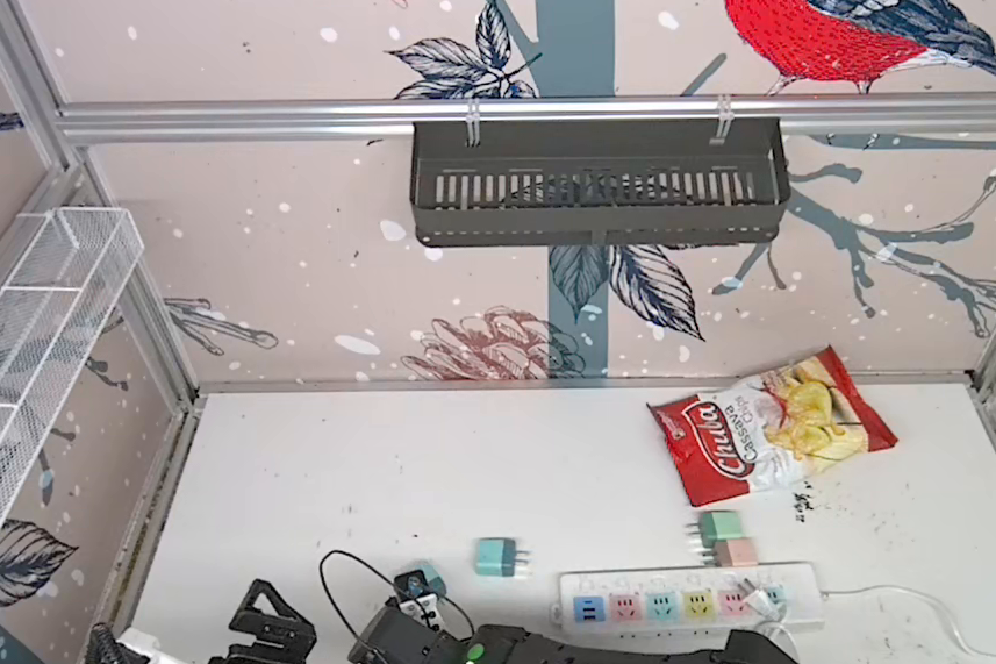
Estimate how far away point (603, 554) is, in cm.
104.1
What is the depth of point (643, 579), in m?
0.990
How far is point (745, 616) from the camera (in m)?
0.954
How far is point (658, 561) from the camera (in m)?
1.034
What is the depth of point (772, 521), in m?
1.087
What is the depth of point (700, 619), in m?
0.955
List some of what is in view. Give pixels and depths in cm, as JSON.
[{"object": "green usb charger", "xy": [714, 526], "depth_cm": 104.7}, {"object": "red cassava chips bag", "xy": [761, 433], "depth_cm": 111.5}]
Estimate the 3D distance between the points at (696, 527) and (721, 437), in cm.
13.5
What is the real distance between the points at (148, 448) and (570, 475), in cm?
60.7
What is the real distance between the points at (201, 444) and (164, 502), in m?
0.097
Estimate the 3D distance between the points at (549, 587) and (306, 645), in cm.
38.4
